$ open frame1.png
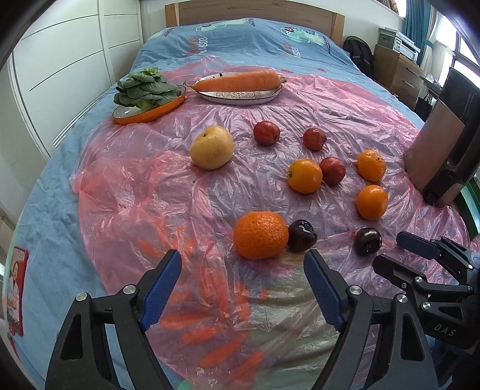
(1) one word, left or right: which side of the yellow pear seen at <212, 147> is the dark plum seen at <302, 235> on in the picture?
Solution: right
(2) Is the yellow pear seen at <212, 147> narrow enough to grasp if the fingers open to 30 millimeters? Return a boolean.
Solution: false
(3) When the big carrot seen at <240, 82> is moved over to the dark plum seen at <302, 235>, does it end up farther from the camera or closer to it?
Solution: closer
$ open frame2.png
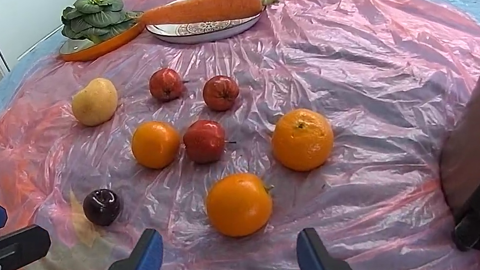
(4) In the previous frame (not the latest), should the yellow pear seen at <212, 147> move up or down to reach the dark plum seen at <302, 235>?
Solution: down
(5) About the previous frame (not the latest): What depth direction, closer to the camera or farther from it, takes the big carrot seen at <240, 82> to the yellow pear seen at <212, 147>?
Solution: closer
